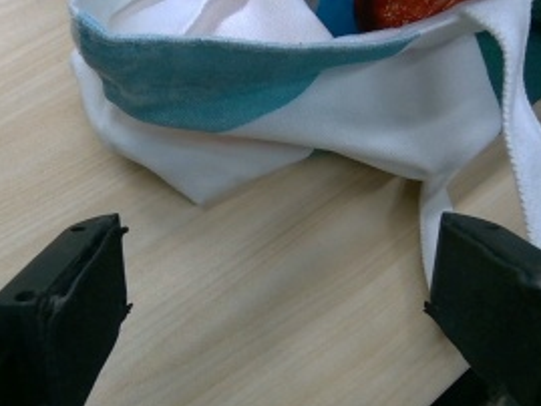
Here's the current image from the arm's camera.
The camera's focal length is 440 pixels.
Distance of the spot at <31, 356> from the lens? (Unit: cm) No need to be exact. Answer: Looks like 7 centimeters.
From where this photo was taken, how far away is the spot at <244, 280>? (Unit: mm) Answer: Roughly 172 millimeters from the viewpoint.
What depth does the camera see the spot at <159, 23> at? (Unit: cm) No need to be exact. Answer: About 16 centimeters from the camera.
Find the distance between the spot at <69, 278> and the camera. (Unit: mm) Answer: Somewhere near 74 millimeters.
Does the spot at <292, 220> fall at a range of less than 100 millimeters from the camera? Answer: No
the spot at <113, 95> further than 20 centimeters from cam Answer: No
